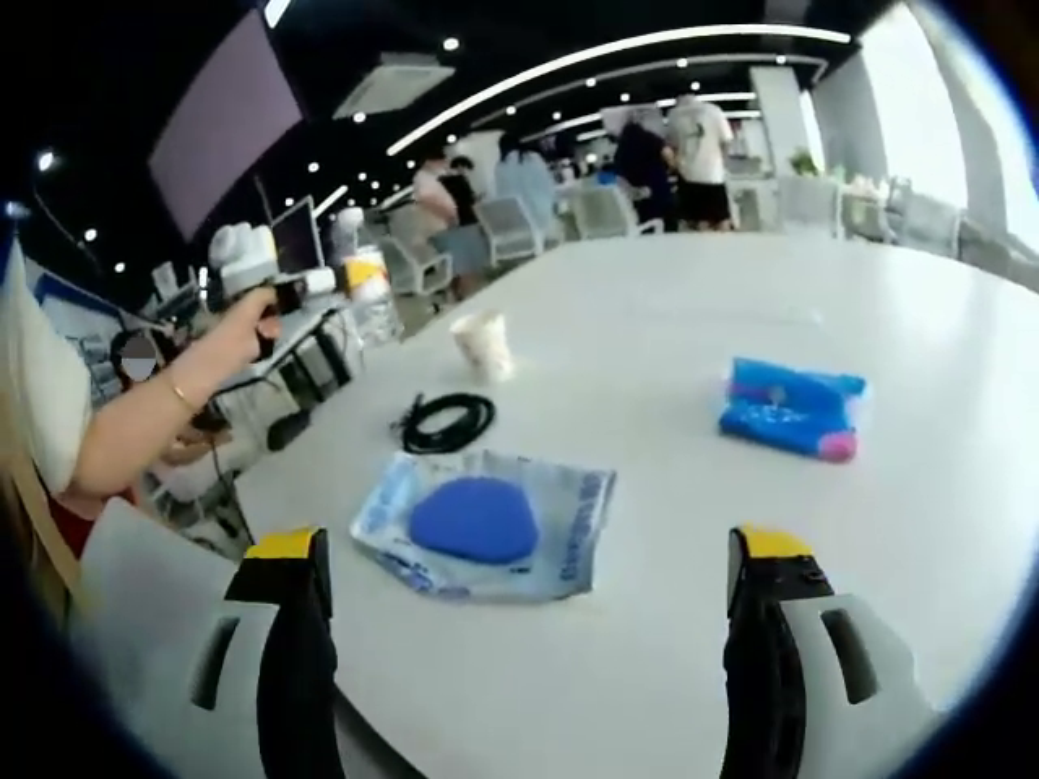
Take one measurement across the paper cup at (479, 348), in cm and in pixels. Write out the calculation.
Actual size ≈ 5.6 cm
Edge pixels: (463, 353), (507, 342)
Size in the image = √((507 − 463)² + (353 − 342)²) = 45 px
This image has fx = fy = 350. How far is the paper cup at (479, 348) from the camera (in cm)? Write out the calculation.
Depth = focal length × actual size / size in the image = 350 × 5.6 / 45 = 43.6 cm
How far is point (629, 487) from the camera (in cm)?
24.4
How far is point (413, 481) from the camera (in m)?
0.298
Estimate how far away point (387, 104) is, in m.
2.401
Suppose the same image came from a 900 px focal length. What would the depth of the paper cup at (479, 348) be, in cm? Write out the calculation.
Depth = focal length × actual size / size in the image = 900 × 5.6 / 45 = 112.0 cm
